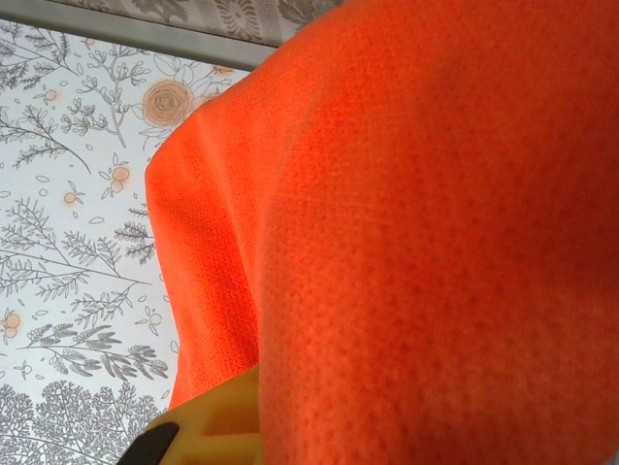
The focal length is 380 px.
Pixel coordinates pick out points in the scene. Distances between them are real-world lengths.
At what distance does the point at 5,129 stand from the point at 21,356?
0.583ft

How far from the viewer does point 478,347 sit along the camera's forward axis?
5.3 centimetres

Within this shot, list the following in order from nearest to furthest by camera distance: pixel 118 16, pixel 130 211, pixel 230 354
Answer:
pixel 230 354, pixel 130 211, pixel 118 16

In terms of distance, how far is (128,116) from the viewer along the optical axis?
0.295 m

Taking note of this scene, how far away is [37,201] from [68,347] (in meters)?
0.113

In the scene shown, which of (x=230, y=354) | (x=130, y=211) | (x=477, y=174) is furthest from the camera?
(x=130, y=211)

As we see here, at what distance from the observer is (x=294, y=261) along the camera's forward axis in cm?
6.3

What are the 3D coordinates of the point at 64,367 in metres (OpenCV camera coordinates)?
(-0.173, 0.095, 0.266)

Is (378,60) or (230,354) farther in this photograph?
(230,354)

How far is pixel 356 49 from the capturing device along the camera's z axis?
7.4 cm

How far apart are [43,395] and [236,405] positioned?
10.78 inches

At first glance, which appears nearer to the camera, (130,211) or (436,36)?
(436,36)

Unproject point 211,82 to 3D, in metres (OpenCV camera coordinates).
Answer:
(-0.076, -0.118, 0.296)

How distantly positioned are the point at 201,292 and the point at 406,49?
0.294 feet

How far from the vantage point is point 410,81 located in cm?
6.7

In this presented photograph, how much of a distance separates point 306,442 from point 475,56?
6.9 cm

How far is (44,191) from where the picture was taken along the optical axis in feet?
0.950

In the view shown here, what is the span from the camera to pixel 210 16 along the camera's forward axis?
302 mm

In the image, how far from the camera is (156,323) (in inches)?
10.51

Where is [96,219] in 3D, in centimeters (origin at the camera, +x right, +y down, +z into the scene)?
(-16.0, -0.9, 28.3)

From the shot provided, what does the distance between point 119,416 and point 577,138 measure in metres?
0.299

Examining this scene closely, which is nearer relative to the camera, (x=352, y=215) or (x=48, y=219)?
(x=352, y=215)

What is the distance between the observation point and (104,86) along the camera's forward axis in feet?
0.989
